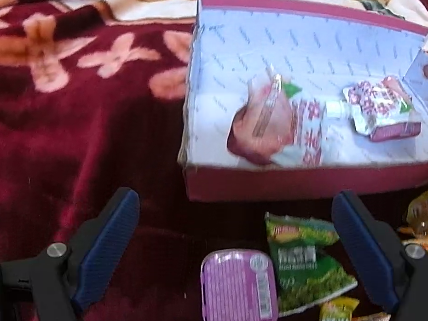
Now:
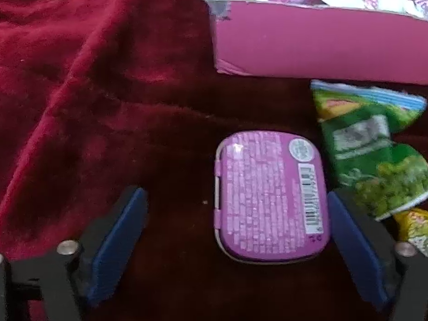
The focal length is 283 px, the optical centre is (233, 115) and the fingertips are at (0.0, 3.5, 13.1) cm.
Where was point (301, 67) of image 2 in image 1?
[255, 198]
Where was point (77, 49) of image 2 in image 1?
[75, 175]
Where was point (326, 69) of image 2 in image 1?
[275, 197]
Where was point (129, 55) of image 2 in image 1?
[118, 181]
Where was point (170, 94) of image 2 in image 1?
[155, 218]
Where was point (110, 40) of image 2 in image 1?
[101, 168]
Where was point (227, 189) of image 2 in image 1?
[208, 294]
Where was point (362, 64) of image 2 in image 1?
[303, 193]
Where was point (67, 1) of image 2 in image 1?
[54, 102]
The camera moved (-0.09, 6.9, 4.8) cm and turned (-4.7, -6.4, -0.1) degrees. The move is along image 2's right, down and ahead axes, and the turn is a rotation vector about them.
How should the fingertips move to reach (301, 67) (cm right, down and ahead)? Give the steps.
Same point in image 1: (255, 198)
Lens distortion: small
With the camera's turn undone = (255, 198) rotated by (4.7, 6.4, 0.1) degrees = (286, 174)
Shift in y = 174 - 67 = 107 px
Pixels from centre = 174 - 115 = 59 px
Depth = (focal length * move down - pixels from centre * move ahead) / shift = (283 * 6.9 - 59 * 4.8) / 107 = (1952.7 - 283.2) / 107 = 1669.5 / 107 = 15.6 cm
Right of the camera: about 3.9 cm
Down from the camera: about -2.7 cm
From the fingertips = (right, down, depth) - fingertips = (3.9, -2.7, 15.6) - (0.0, 3.5, 13.1) = (3.9, -6.2, 2.5) cm
Between the fingers? no
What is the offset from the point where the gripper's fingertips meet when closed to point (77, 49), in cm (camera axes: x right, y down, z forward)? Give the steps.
Same point in image 1: (75, 175)
Lens distortion: too large to triangulate
Depth by eye: about 15.4 cm
Right of the camera: about -9.7 cm
Down from the camera: about -4.1 cm
From the fingertips = (right, down, depth) - fingertips = (-9.7, -4.1, 15.4) - (0.0, 3.5, 13.1) = (-9.7, -7.6, 2.3) cm
Between the fingers? no
